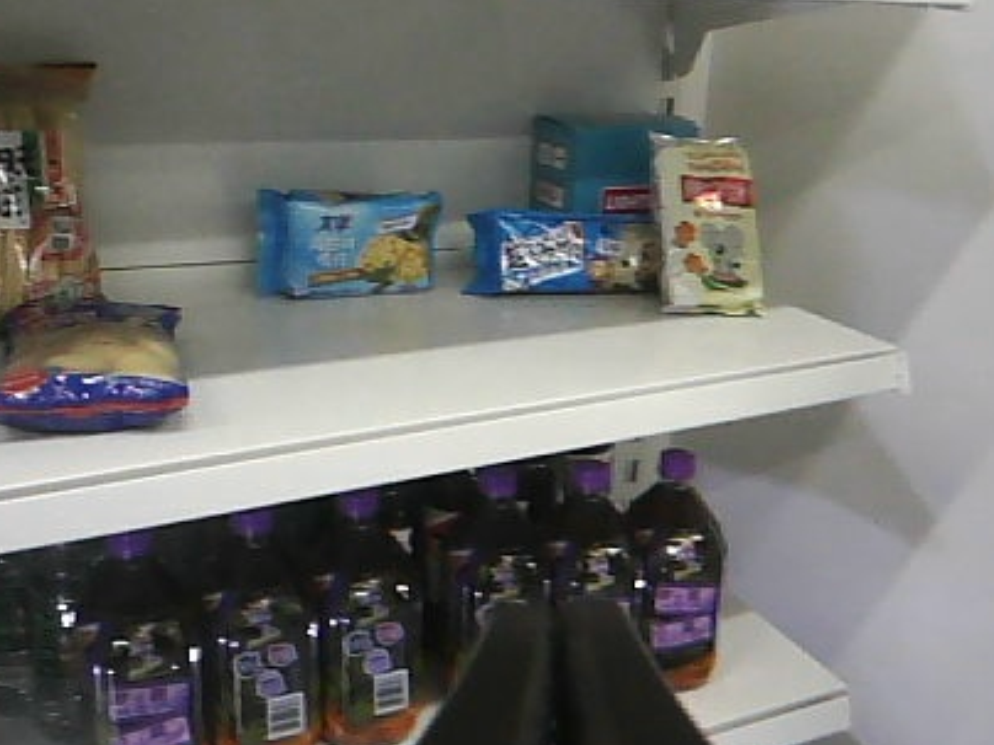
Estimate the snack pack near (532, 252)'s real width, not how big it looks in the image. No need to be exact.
About 7 centimeters.
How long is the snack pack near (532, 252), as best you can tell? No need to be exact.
About 17 centimeters.
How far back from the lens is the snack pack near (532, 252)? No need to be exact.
About 105 centimeters.
